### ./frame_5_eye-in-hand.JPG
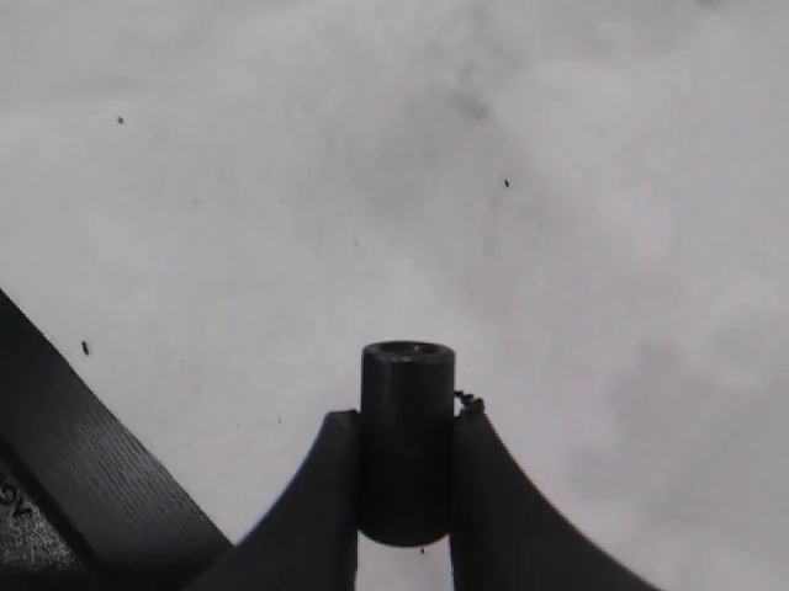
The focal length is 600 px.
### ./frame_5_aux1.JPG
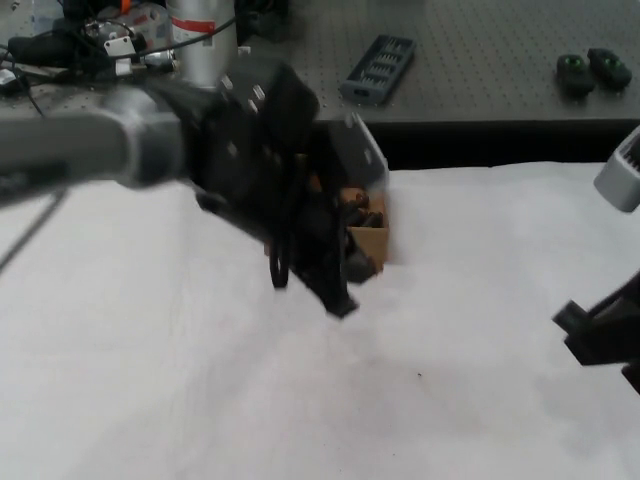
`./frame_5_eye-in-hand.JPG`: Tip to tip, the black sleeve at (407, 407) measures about 4 cm.
